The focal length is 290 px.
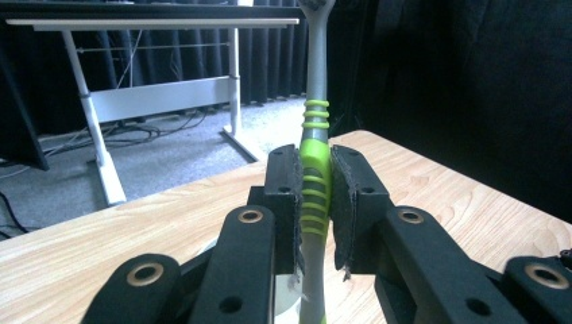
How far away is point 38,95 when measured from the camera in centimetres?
162.8

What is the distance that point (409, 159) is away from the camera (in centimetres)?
52.6

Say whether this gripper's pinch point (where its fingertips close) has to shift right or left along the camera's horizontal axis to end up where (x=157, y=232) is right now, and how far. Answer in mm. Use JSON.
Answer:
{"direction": "left", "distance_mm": 157}

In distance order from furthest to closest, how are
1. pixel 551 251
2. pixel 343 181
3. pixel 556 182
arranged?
pixel 556 182, pixel 551 251, pixel 343 181

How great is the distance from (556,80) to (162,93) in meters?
1.61

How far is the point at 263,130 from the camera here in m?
2.05

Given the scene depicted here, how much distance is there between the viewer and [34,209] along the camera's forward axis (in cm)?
123.9

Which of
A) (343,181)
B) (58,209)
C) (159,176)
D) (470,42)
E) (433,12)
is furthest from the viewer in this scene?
(159,176)

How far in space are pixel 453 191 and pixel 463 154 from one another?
0.86 metres

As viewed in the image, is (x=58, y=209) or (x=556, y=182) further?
(x=58, y=209)

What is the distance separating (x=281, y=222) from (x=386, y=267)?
3.0cm

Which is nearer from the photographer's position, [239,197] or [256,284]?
[256,284]

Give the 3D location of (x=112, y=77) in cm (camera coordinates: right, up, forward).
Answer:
(-96.8, 47.3, 162.5)

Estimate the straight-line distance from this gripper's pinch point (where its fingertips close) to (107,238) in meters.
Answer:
0.30

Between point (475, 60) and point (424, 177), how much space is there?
84.8 centimetres

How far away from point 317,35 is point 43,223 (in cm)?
147.9

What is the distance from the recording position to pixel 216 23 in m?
1.03

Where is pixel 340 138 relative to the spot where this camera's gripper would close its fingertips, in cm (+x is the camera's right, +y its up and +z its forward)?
(10.0, 5.5, 47.4)

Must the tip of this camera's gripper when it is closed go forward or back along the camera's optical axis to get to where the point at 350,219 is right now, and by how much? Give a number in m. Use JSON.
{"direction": "back", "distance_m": 0.034}

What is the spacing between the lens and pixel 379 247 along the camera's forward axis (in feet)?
0.26

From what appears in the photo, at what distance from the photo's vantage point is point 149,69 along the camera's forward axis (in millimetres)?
1731

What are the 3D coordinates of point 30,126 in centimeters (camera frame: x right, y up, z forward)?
(-103.9, 14.7, 118.1)

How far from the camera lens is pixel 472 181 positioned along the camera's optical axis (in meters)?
0.48

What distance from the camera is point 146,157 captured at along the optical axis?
1638 mm

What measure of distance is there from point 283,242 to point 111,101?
5.277 ft

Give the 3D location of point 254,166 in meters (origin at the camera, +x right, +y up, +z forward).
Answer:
(-0.051, -0.007, 0.471)

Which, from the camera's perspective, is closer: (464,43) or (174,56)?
(464,43)
